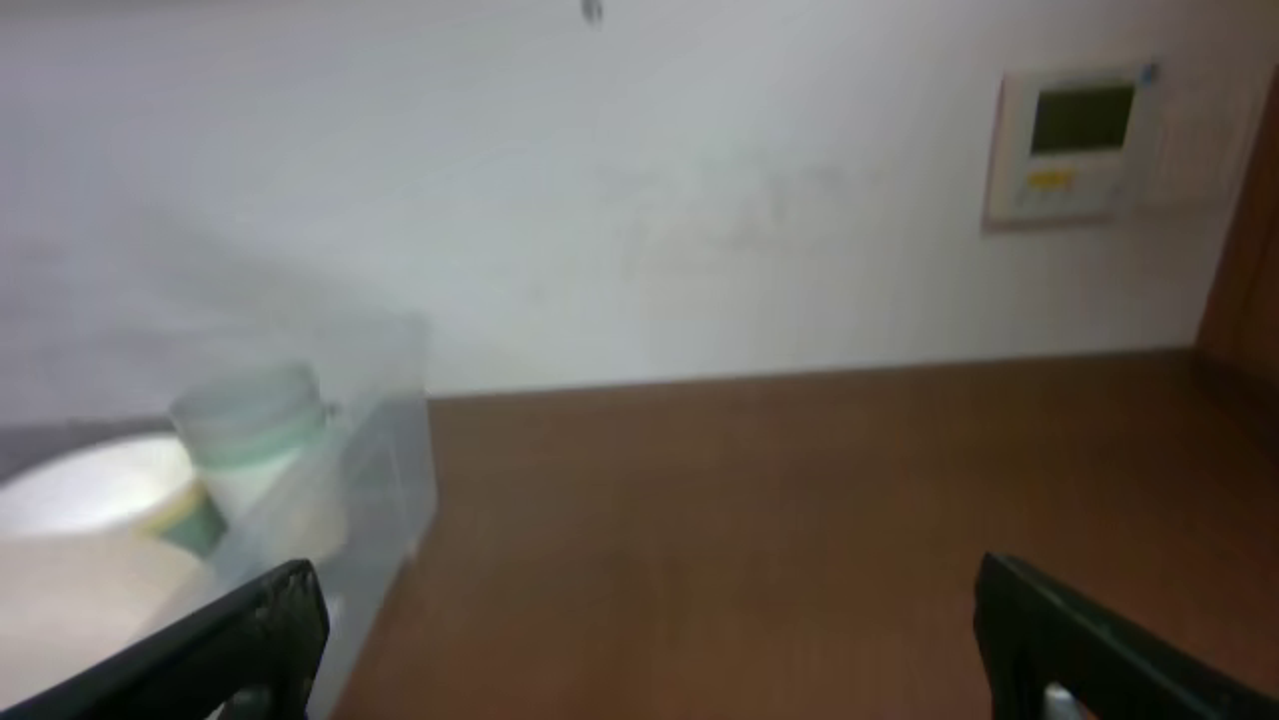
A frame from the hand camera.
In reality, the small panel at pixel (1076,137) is 13.8cm wide.
